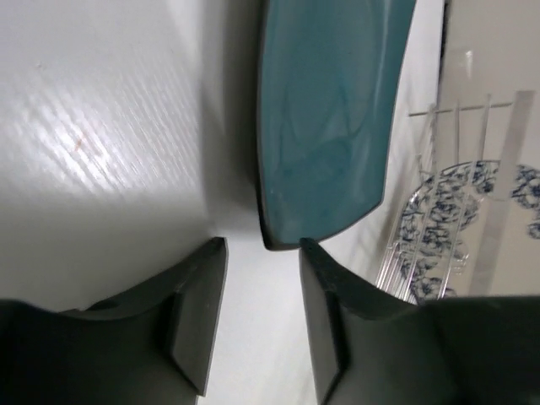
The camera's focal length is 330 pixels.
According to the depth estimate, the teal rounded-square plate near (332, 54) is 179 millimeters from the camera.
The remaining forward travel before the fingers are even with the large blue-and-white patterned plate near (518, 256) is 106 millimeters.
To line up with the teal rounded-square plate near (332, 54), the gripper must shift right.
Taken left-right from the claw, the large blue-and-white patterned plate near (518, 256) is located 284 millimeters right.
